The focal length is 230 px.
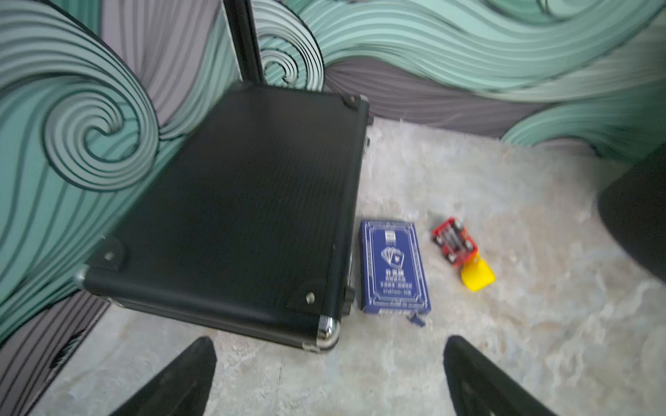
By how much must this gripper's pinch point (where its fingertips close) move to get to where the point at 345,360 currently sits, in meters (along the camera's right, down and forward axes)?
(0.014, 0.068, 0.105)

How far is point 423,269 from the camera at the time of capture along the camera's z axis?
24.7 centimetres

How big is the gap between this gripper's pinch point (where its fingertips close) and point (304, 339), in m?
0.077

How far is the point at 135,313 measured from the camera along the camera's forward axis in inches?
8.81

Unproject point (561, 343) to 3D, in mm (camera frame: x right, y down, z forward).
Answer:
(211, 111, 211)

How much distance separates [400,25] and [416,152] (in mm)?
172

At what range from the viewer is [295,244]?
0.203 m

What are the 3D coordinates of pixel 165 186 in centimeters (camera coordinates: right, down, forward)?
(-16.6, -2.5, 23.7)

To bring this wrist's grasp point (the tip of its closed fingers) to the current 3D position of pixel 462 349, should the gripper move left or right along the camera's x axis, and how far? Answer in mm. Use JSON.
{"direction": "right", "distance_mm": 48}

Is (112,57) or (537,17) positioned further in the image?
(537,17)

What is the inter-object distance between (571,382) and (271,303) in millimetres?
256

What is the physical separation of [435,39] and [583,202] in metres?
0.290

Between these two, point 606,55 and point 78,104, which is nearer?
point 78,104

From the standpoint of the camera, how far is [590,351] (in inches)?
8.18

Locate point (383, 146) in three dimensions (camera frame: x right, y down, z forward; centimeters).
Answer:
(8.5, -9.6, 36.2)

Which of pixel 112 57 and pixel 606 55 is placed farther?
pixel 606 55

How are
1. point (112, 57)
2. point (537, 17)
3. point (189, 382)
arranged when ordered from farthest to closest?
point (537, 17) > point (112, 57) > point (189, 382)

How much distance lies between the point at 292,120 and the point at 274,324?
0.783 ft

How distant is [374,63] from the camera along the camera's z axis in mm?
382

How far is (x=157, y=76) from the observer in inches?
10.31

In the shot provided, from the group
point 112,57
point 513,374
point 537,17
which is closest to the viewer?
point 513,374

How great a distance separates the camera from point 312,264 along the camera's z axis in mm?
193

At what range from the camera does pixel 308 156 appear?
0.889 ft

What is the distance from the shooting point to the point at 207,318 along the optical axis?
0.174 metres

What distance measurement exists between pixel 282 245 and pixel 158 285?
0.319ft

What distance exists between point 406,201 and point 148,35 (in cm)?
33.4

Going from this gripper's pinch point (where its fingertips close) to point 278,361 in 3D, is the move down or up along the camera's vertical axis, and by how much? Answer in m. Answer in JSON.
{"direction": "down", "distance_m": 0.069}
